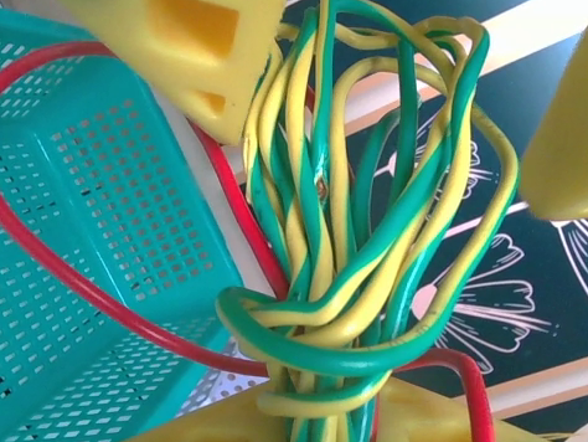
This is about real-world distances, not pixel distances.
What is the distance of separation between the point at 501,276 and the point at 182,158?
33.1 centimetres

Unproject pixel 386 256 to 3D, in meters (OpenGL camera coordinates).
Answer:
(0.013, -0.005, -0.067)

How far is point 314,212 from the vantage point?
0.07 metres

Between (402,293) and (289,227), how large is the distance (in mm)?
18

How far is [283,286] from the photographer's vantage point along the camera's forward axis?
7.1 cm

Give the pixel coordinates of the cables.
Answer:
(343, 230)

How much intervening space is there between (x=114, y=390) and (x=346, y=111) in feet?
1.02

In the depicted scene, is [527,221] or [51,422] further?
[527,221]

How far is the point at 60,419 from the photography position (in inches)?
11.93

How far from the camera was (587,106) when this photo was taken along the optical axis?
88 mm

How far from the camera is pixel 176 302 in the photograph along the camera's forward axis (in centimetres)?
45.2

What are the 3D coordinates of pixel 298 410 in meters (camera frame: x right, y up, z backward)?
(0.001, -0.023, -0.060)

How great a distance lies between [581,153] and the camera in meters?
0.09

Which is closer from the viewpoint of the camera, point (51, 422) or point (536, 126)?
point (51, 422)

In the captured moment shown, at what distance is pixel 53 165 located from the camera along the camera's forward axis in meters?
0.44

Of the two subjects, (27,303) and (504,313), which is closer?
(27,303)

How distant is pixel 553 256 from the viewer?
1.544 ft
